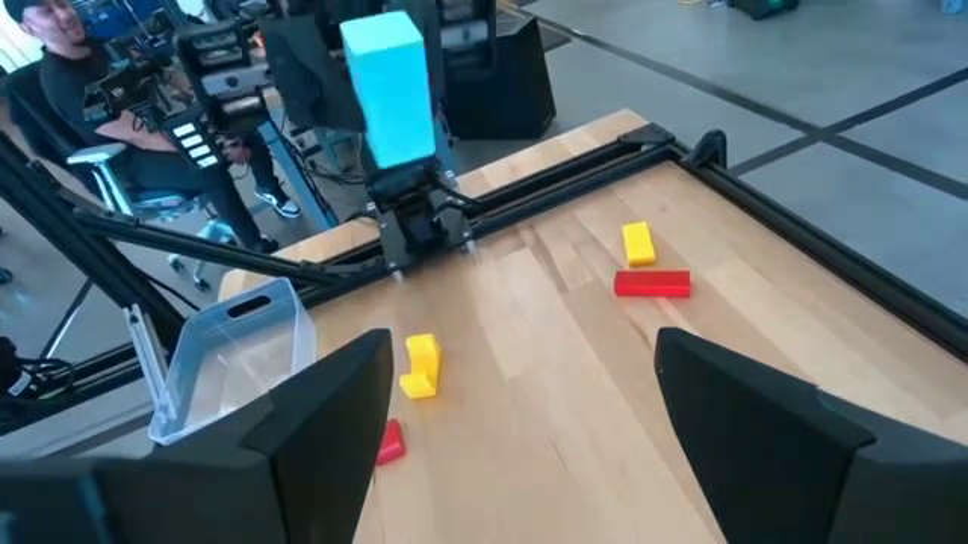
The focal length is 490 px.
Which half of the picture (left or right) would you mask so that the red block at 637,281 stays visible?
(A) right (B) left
(B)
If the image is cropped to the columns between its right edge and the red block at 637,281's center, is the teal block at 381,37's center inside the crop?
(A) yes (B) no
(B)
